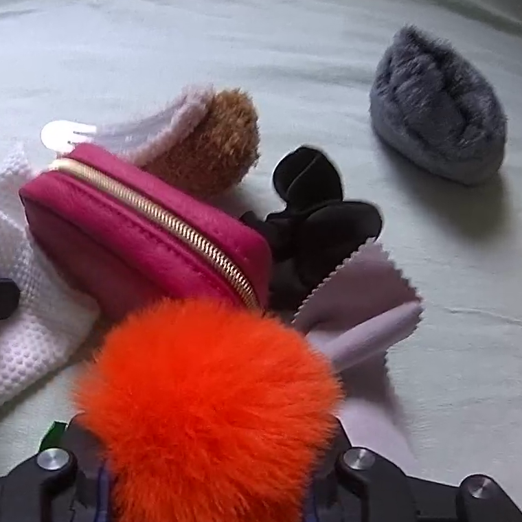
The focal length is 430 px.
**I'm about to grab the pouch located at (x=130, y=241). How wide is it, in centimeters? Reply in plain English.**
The estimated width of the pouch located at (x=130, y=241) is 5.6 cm.

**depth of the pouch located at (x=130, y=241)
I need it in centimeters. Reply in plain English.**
Relative to the camera, the pouch located at (x=130, y=241) sits at a depth of 14.1 cm.

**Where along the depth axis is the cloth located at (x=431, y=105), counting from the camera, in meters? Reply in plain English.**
In camera coordinates, the cloth located at (x=431, y=105) has a depth of 0.176 m.

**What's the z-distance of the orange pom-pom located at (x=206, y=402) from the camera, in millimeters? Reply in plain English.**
Looking through the camera, the orange pom-pom located at (x=206, y=402) is about 86 mm away.

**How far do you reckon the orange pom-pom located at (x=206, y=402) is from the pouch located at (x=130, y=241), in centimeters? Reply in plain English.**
The straight-line distance between the orange pom-pom located at (x=206, y=402) and the pouch located at (x=130, y=241) is 7.1 cm.

